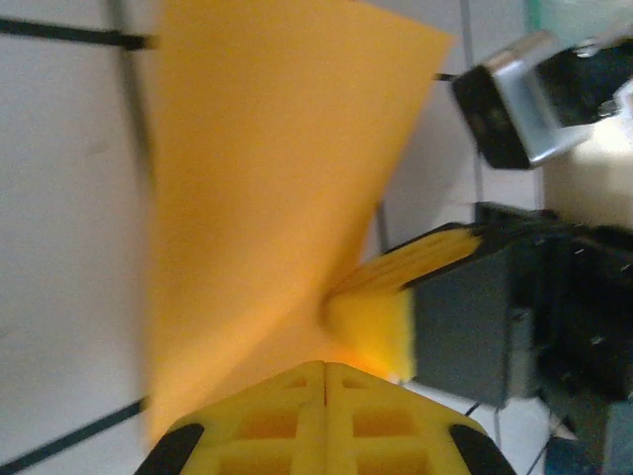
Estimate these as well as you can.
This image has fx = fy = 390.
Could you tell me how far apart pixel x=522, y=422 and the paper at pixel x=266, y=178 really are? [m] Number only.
0.291
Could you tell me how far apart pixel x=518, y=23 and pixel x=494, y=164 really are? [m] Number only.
0.190
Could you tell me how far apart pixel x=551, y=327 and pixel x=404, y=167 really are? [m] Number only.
0.094
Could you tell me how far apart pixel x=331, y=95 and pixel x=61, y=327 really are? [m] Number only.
0.122
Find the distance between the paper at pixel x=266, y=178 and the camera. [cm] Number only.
13.7
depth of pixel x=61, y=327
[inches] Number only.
3.8
